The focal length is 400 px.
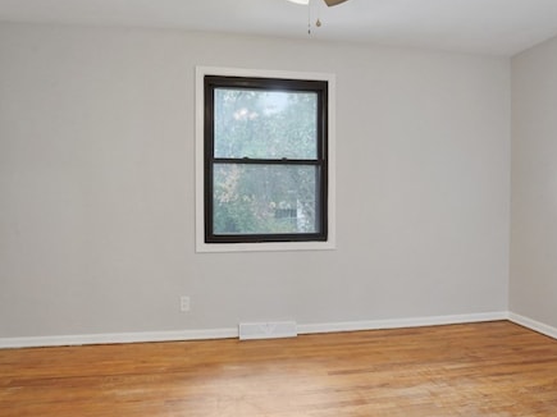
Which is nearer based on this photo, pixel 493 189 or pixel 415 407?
pixel 415 407

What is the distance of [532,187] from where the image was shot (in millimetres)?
3592

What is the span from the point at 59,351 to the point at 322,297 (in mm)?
2131

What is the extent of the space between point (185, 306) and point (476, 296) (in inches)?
107

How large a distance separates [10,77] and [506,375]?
418 cm

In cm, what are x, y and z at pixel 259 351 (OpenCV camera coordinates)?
(-15, 110, 311)

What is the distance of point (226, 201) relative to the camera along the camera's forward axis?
11.3 feet

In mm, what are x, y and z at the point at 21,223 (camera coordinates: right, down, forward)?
(-2004, 115, 3172)

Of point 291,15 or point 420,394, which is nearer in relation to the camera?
point 420,394

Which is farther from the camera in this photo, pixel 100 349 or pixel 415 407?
pixel 100 349

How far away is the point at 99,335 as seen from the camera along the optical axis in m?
3.27

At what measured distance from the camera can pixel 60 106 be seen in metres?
3.19

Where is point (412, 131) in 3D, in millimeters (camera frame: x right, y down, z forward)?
(1239, -712, 3669)

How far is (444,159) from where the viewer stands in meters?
3.73

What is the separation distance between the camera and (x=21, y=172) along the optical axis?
3.16m

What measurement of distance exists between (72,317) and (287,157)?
218cm

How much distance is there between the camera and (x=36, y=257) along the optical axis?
10.5ft

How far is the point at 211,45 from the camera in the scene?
3350mm

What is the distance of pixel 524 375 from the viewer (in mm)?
2639

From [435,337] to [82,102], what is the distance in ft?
11.4

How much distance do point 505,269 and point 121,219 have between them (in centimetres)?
357

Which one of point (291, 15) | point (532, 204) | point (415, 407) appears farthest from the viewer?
point (532, 204)

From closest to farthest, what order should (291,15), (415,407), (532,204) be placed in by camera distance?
1. (415,407)
2. (291,15)
3. (532,204)
